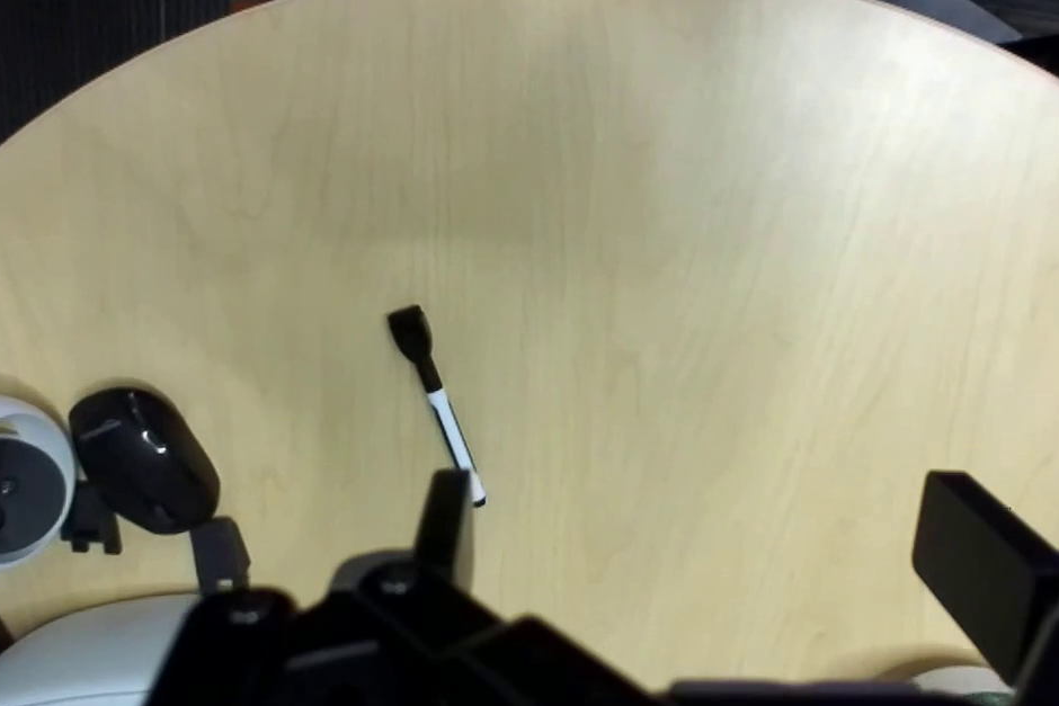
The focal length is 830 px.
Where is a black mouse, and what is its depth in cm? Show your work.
Pixel: (148, 465)
Endpoints: (97, 392), (188, 530)
Size in pixels = sqrt((188 - 97)**2 + (530 - 392)**2) = 165 px
Real size ~ 9.3 cm
Distance = focal length * real size / size in pixels = 830 * 9.3 / 165 = 46.8 cm
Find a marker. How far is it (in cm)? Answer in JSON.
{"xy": [408, 322], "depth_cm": 43.9}
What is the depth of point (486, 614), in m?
0.107
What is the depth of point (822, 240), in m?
0.419
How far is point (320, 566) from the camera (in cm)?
50.9
